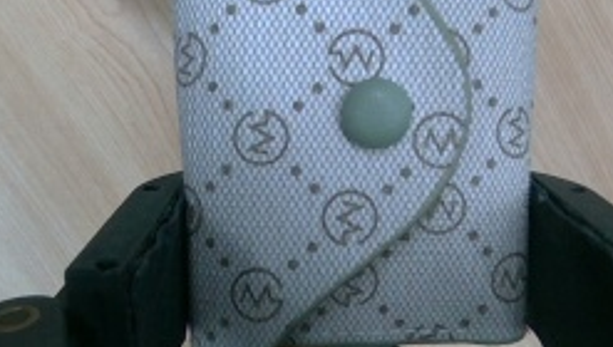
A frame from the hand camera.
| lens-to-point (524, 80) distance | 8 centimetres |
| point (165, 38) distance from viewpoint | 24 centimetres |
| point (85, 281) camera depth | 7 centimetres |
